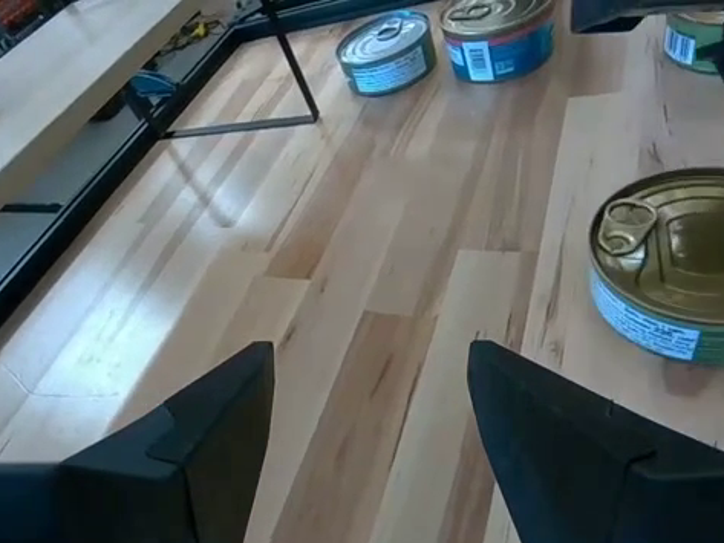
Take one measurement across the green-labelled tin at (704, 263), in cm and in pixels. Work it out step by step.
Real span ≈ 8.2 cm
Opposite edges: (704, 169), (704, 363)
Apparent span = 363 - 169 = 194 px
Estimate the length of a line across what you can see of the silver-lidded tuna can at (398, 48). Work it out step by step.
Real span ≈ 7.7 cm
Opposite edges: (346, 73), (431, 34)
Apparent span = sqrt((431 - 346)^2 + (73 - 34)^2) = 94 px
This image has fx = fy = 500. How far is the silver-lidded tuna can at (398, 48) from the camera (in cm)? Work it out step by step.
Depth = focal length * real span / apparent span = 500 * 7.7 / 94 = 41.0 cm
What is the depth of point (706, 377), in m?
0.197
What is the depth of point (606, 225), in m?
0.213
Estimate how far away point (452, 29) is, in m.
0.373
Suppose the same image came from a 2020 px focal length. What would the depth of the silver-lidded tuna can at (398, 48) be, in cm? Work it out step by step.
Depth = focal length * real span / apparent span = 2020 * 7.7 / 94 = 165.5 cm
